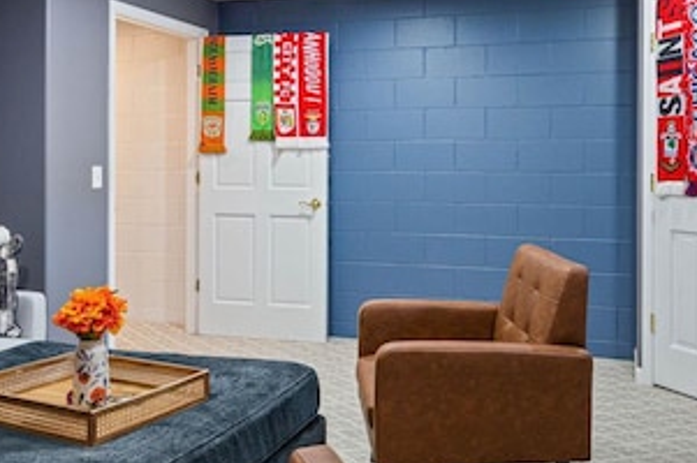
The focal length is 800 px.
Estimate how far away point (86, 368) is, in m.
2.11
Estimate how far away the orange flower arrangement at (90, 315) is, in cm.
212.3
